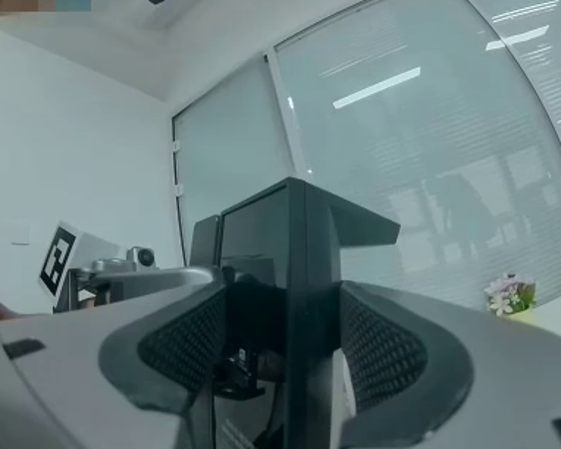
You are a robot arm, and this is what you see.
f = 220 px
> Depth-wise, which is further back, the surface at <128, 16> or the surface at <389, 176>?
surface at <128, 16>
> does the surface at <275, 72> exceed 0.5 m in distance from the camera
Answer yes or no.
Yes
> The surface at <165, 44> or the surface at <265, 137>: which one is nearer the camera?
surface at <265, 137>
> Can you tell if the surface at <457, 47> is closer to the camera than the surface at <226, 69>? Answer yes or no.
Yes
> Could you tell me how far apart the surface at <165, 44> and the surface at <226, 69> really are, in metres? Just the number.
1.109
